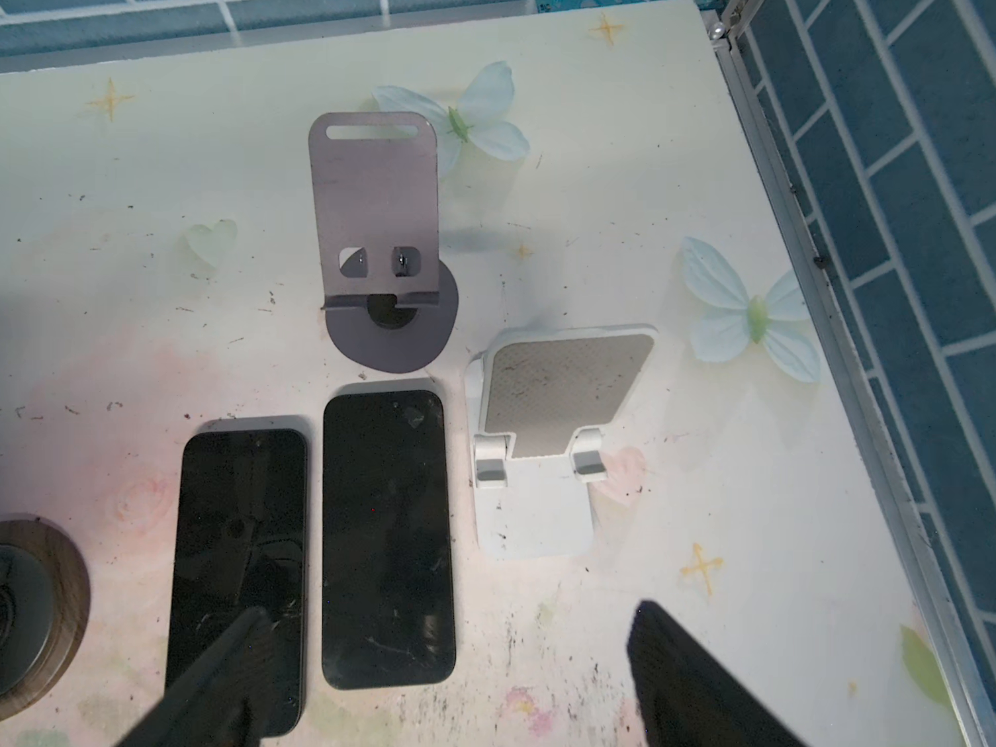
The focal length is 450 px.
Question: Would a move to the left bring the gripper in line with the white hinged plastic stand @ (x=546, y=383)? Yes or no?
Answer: No.

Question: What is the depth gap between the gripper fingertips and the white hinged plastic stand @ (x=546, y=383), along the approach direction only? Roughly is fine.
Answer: 10 centimetres.

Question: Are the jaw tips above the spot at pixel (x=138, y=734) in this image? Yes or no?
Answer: Yes.

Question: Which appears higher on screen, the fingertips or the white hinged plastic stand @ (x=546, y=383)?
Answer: The white hinged plastic stand @ (x=546, y=383).

